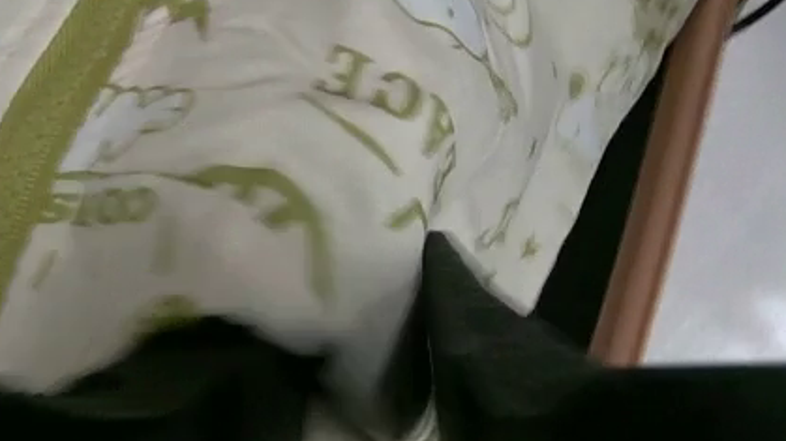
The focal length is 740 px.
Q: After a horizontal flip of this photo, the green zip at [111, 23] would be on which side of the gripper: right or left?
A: right
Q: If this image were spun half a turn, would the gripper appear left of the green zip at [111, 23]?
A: yes
